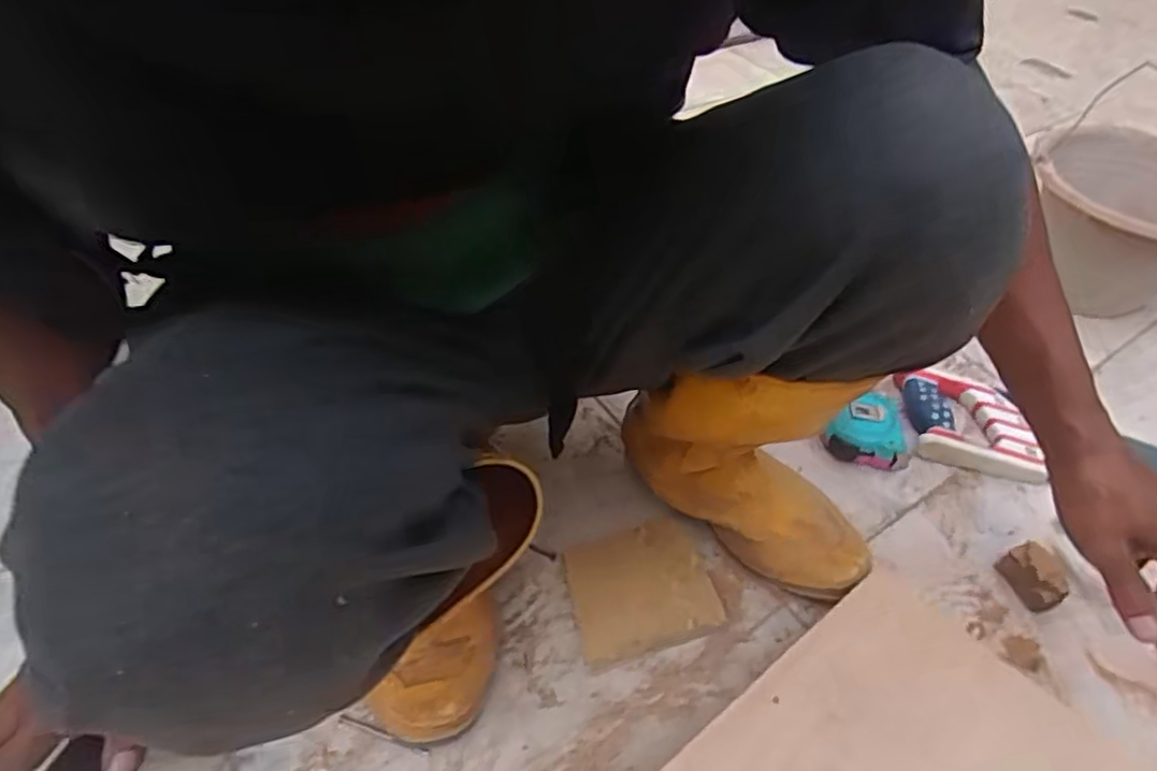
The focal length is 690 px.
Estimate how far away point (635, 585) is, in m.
0.57
